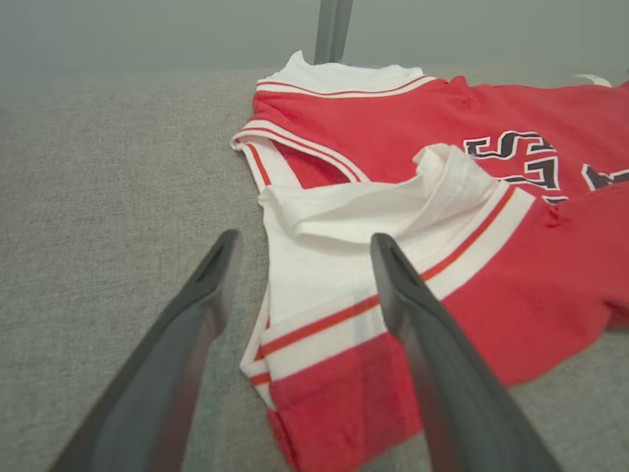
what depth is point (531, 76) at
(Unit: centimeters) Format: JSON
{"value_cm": 36.0}
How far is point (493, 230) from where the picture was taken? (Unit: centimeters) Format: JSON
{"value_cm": 15.2}
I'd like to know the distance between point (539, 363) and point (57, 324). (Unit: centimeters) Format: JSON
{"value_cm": 18.4}
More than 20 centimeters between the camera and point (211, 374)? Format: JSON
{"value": false}
